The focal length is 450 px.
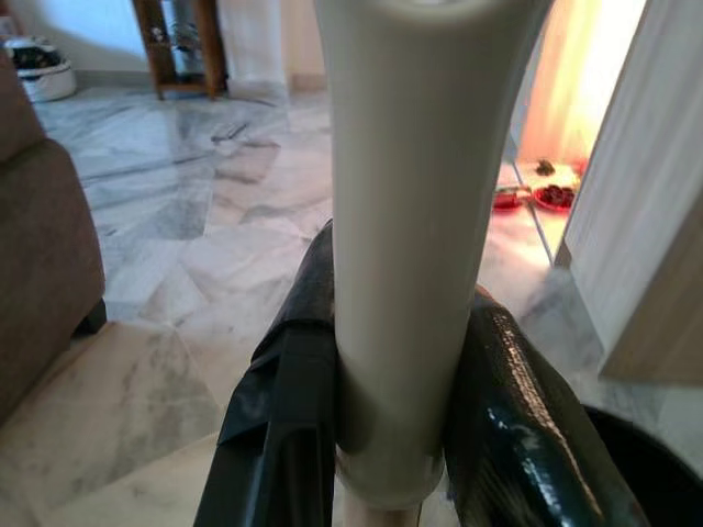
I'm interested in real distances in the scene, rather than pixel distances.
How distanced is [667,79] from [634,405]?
2.023ft

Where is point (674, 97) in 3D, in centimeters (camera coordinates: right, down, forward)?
(55.0, -28.8, 75.7)

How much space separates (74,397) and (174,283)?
1.220 feet

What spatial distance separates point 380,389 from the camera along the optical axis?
6.6 centimetres

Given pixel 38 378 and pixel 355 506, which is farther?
pixel 38 378

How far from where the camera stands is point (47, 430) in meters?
0.87

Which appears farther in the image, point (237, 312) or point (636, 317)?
point (237, 312)

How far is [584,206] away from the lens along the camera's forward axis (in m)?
1.07

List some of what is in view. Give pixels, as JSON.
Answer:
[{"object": "broom handle", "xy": [423, 219]}]

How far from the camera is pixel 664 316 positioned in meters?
0.82

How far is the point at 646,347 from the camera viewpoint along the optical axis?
2.847ft

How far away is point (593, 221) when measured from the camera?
1021 millimetres

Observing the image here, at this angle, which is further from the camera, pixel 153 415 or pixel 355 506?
pixel 153 415

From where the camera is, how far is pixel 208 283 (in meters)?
1.20

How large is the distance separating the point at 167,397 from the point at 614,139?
109.4 cm

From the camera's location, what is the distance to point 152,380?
94.9 cm

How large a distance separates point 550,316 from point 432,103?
1.13 m

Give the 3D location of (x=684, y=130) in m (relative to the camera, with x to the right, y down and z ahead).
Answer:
(0.543, -0.222, 0.724)
